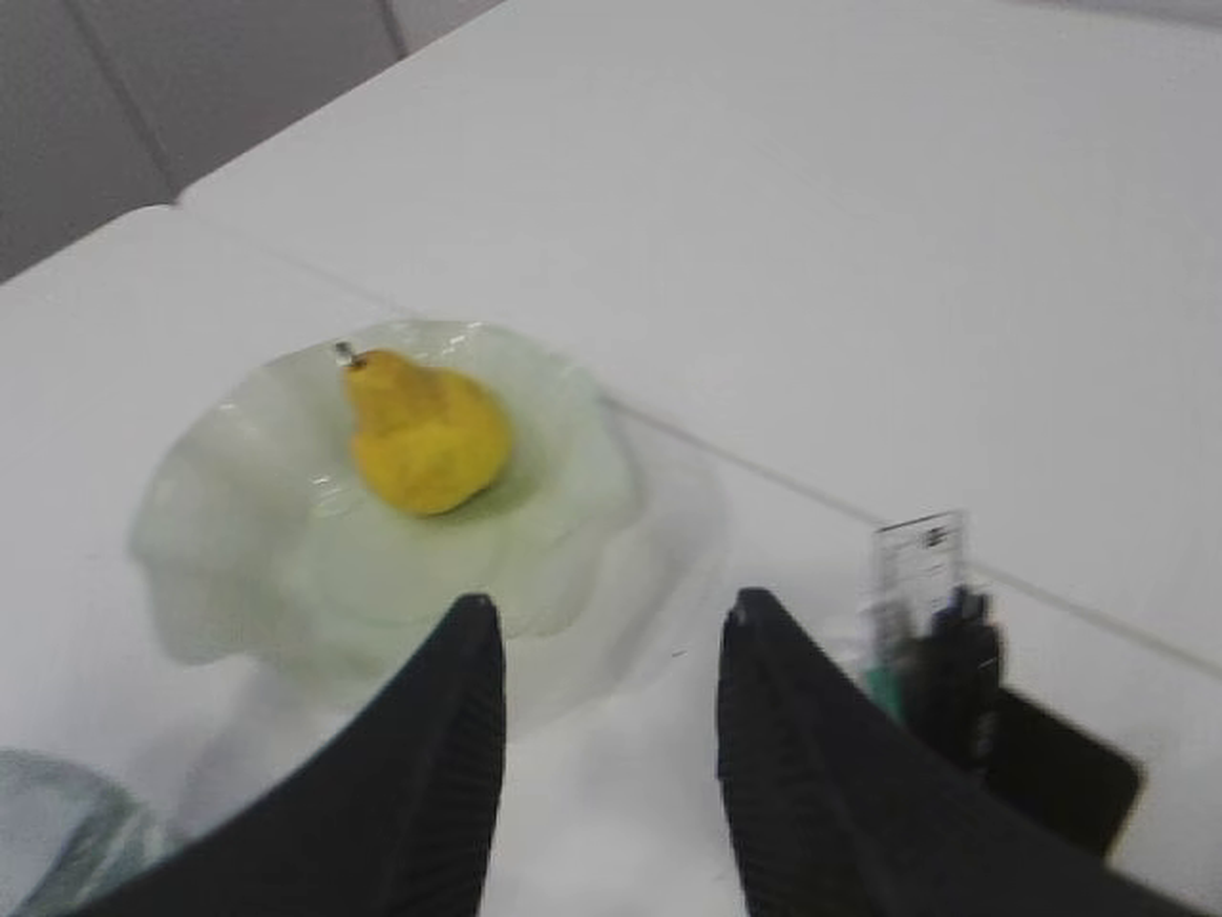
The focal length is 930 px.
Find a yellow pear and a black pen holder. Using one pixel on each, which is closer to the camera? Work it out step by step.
Yellow pear: at (422, 434), depth ≈ 42.3 cm
Black pen holder: at (1039, 772), depth ≈ 23.7 cm
Depths: 23.7 < 42.3
Closer: black pen holder
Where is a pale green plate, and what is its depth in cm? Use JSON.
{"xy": [251, 574], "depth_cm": 43.8}
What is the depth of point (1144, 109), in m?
0.631
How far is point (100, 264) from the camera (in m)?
0.690
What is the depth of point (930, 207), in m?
0.588
